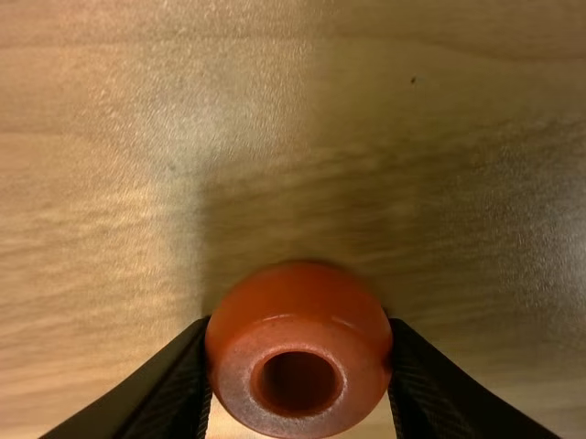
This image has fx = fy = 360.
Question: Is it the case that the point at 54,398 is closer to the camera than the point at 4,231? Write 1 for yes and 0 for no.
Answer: 0

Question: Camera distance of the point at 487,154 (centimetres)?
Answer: 8 centimeters.

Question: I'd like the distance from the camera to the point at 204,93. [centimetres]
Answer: 7 centimeters.

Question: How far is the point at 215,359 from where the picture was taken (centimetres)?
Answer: 7 centimeters.

